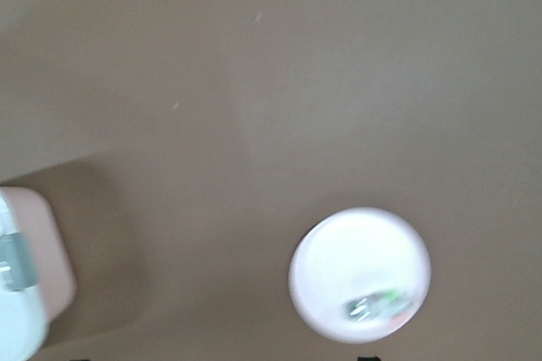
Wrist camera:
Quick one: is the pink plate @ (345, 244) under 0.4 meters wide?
Yes.
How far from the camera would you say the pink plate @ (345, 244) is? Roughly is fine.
25 inches.
